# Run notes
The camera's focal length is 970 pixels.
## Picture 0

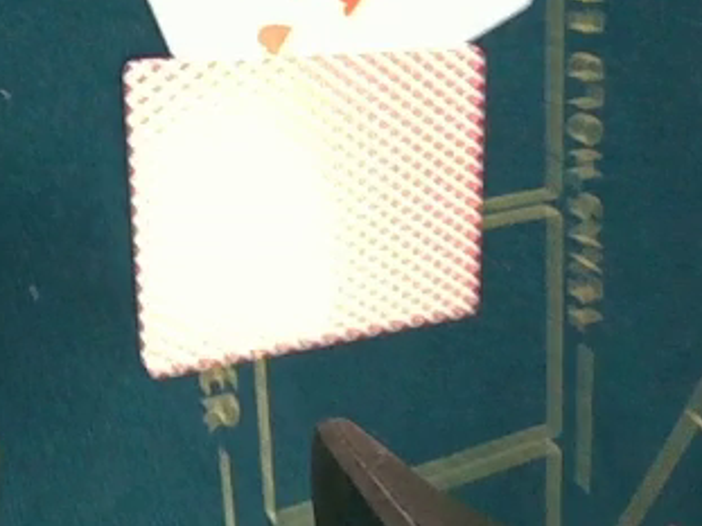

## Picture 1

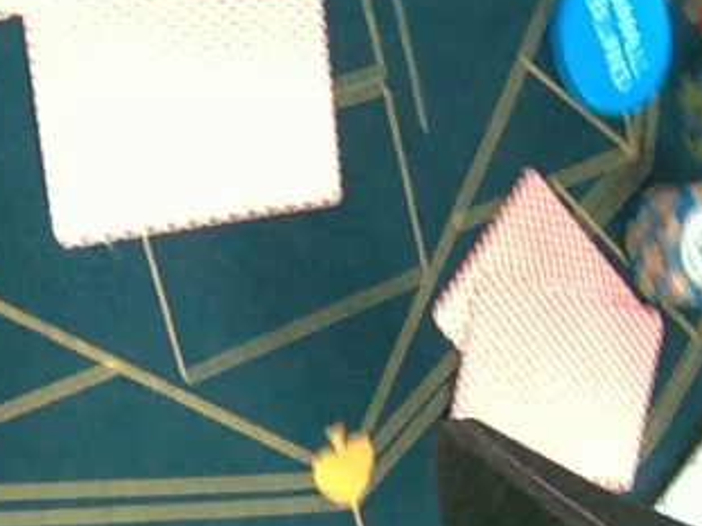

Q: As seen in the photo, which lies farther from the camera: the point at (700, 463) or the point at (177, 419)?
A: The point at (700, 463) is more distant.
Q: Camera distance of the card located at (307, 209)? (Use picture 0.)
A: The depth is 213mm.
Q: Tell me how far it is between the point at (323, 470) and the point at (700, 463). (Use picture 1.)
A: I'd say 180mm.
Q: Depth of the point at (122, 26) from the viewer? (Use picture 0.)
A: I'd say 183mm.
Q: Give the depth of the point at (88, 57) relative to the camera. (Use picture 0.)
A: The depth is 180mm.
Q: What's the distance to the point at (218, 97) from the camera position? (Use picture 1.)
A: Roughly 265mm from the viewpoint.
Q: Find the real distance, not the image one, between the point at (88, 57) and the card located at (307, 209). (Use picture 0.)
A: About 59mm, straight-line.
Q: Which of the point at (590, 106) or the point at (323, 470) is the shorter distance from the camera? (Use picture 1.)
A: It's the point at (323, 470).
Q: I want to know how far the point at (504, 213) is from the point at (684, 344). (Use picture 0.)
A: Around 82mm.
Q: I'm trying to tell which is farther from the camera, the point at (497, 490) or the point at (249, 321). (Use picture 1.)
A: The point at (249, 321) is further.
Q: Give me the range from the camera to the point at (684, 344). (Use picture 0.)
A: Roughly 296mm.
